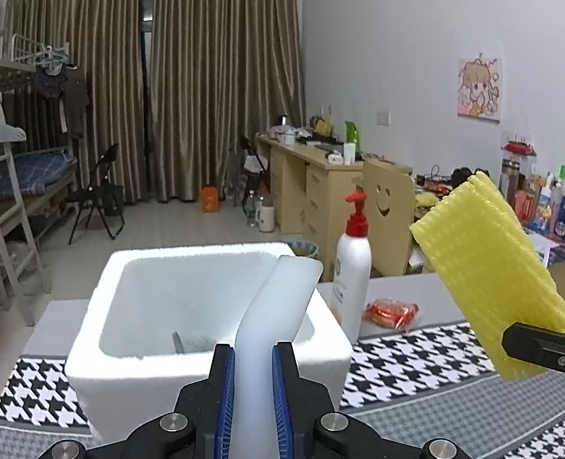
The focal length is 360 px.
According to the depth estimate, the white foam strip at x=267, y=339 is 127 millimeters from the camera.
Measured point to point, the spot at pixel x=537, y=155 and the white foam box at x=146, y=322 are 1527 millimeters apart.
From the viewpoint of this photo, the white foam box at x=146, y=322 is 323 millimeters away.
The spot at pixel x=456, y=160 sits 1688 millimeters from the camera.
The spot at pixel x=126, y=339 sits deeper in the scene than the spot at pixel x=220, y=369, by 161 millimeters.
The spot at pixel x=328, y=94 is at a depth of 3218 millimeters.
